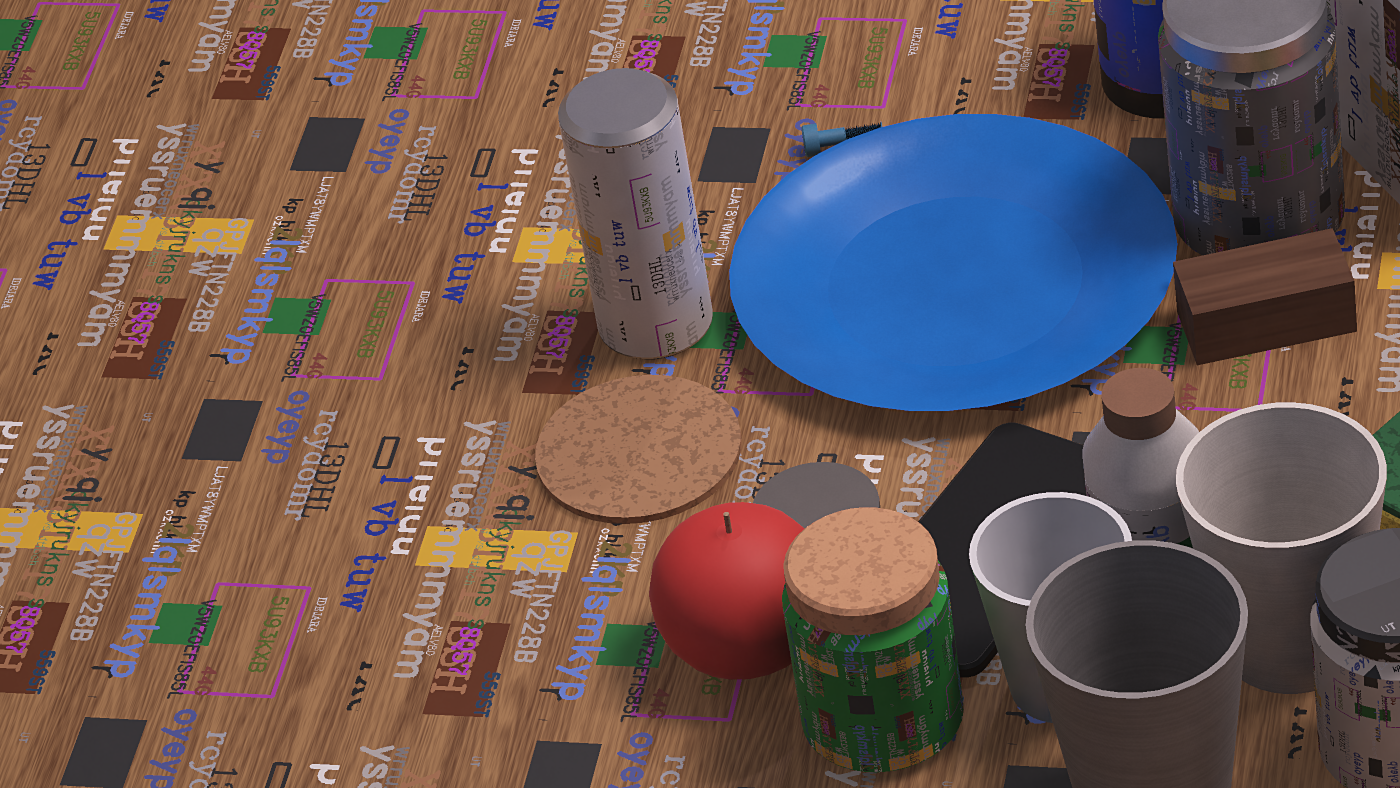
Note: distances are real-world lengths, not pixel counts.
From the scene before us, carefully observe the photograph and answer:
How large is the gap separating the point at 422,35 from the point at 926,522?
0.453 metres

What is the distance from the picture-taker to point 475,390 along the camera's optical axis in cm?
233.0

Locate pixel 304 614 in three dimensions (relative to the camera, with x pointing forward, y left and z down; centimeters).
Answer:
(223.6, 17.2, 9.6)

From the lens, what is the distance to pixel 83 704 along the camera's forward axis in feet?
7.259

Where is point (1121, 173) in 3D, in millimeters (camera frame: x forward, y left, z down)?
(2359, -194, -101)

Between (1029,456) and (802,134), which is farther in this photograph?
(802,134)

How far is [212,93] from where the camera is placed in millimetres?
2515

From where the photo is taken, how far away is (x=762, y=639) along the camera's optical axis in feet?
6.992

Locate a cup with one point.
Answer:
(1280, 519)

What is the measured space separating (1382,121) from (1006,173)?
0.178m

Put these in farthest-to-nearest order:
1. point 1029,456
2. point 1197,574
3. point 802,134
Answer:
point 802,134, point 1029,456, point 1197,574

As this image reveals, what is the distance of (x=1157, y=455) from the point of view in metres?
2.116

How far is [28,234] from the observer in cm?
245.3

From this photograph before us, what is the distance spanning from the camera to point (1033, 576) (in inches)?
84.19

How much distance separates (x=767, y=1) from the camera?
2.513 meters

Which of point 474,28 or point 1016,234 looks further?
point 474,28

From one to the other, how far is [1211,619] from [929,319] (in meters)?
0.311

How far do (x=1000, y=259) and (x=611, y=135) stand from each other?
0.691ft
